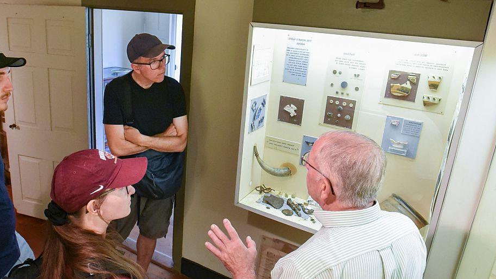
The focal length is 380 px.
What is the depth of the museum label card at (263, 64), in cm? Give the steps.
Edges: (261, 44), (259, 83)
Actual size ≈ 27.2 cm
Apparent size = √((261 − 259)² + (83 − 44)²) = 39 px
Depth = focal length × actual size / apparent size = 380 × 27.2 / 39 = 265.0 cm
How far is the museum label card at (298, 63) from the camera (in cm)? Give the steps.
Edges: (299, 35), (294, 84)
Actual size ≈ 33.8 cm
Apparent size = √((299 − 294)² + (84 − 35)²) = 49 px
Depth = focal length × actual size / apparent size = 380 × 33.8 / 49 = 262.1 cm
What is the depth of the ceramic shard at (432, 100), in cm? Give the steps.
Edges: (422, 100), (441, 100)
Actual size ≈ 11.1 cm
Apparent size = 441 − 422 = 19 px
Depth = focal length × actual size / apparent size = 380 × 11.1 / 19 = 222.0 cm
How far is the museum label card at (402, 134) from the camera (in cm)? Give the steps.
Edges: (405, 118), (397, 154)
Actual size ≈ 23.5 cm
Apparent size = √((405 − 397)² + (154 − 118)²) = 37 px
Depth = focal length × actual size / apparent size = 380 × 23.5 / 37 = 241.4 cm
